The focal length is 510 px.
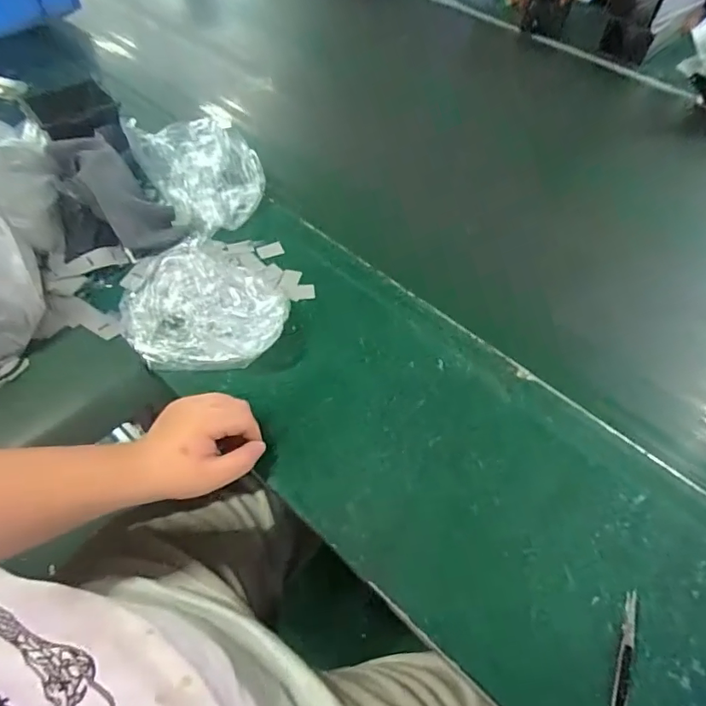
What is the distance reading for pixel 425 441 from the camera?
0.522 metres

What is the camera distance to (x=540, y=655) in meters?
0.416

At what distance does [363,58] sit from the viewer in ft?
4.808

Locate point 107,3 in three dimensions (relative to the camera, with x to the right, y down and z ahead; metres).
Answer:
(-0.567, -0.804, 1.180)

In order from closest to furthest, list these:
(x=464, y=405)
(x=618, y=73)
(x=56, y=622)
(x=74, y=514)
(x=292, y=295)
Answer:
(x=56, y=622) → (x=74, y=514) → (x=464, y=405) → (x=292, y=295) → (x=618, y=73)

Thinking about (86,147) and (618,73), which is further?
(618,73)

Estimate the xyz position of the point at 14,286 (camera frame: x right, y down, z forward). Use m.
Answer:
(-0.360, -0.070, 0.544)

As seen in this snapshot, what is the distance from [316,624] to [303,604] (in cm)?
3.6

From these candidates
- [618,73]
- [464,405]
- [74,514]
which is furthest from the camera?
[618,73]

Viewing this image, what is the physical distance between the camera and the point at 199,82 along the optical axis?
1.077 m

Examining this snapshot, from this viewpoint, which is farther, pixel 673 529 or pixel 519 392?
pixel 519 392

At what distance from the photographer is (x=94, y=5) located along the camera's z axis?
117.4 centimetres

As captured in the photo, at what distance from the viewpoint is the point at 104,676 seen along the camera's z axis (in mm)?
310

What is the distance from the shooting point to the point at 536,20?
46.26 inches

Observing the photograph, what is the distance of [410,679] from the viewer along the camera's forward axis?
1.925 ft

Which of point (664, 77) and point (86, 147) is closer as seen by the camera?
point (86, 147)

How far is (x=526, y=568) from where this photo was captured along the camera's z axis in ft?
1.495

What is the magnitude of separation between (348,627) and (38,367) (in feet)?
1.738

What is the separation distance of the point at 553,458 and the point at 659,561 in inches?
4.84

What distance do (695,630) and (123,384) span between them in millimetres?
587

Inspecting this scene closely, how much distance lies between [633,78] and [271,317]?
0.994m

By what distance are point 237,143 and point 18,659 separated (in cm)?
68.2

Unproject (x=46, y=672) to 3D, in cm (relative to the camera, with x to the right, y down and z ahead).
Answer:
(-16.5, 17.2, 27.5)
